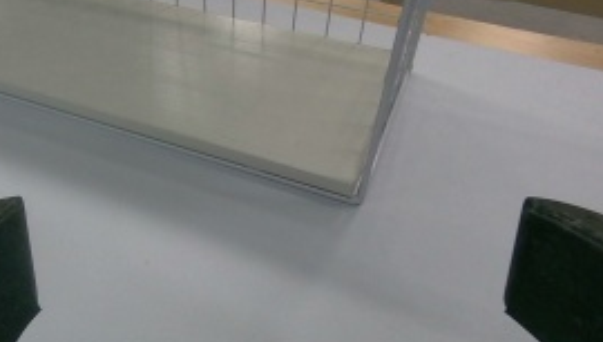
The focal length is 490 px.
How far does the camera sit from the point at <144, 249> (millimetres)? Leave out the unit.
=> 221
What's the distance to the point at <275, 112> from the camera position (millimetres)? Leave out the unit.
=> 292
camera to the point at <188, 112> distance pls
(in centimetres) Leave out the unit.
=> 28.6
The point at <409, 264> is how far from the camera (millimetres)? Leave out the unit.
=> 228
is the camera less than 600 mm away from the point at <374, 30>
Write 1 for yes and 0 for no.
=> 1
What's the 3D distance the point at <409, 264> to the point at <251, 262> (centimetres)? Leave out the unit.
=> 7.3
